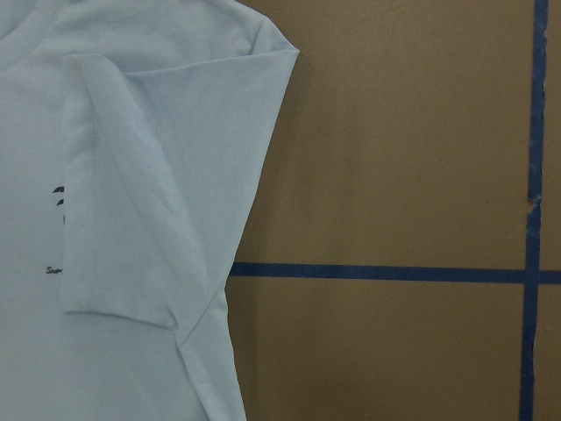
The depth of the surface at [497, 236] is 28.7 cm.
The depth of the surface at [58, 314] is 28.5 cm.
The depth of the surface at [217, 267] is 28.2 cm.
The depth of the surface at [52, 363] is 28.5 cm.
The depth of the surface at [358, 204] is 28.8 cm.
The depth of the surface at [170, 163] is 28.7 cm.
